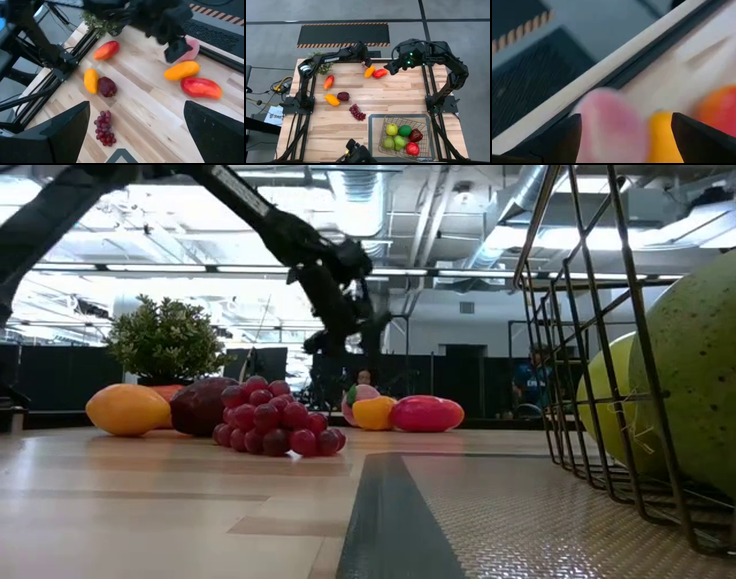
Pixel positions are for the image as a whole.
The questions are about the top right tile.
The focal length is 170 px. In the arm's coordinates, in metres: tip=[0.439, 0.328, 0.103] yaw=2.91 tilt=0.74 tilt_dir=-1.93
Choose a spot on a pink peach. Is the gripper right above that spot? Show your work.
Pink peach: at (609, 133)
Going straight down, the gripper lands at: (620, 127)
Error right in the picture ≈ -0.008 m
Error up in the picture ≈ -0.005 m
Picture right, in the arm's axes = (cos(yaw), sin(yaw)) = (cos(2.91), sin(2.91)) = (-0.973, 0.230)
Picture up, in the arm's axes = (-sin(yaw), cos(yaw)) = (-0.230, -0.973)
Move = error right * picture right + error up * picture up = -0.008 * (-0.973, 0.230) + (-0.005) * (-0.230, -0.973) = (0.009, 0.003) m
Goal = tip + move = (0.439, 0.328) + (0.009, 0.003) = (0.448, 0.331) m
Distance to move = sqrt(0.009^2 + 0.003^2) = 0.009 m
Lined up (within 0.02 m)? 0.009 < 0.02, so yes
